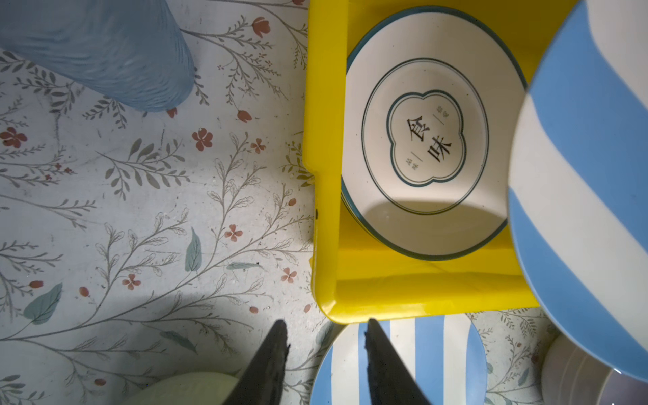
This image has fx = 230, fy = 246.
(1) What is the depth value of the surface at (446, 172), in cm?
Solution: 21.4 cm
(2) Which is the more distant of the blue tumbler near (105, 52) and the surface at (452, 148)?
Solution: the surface at (452, 148)
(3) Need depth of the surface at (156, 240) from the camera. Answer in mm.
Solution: 189 mm
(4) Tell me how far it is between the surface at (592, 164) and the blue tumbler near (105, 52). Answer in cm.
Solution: 22.7 cm
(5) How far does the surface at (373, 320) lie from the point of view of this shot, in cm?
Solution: 9.4 cm
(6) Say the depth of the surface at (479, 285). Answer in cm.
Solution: 15.5 cm
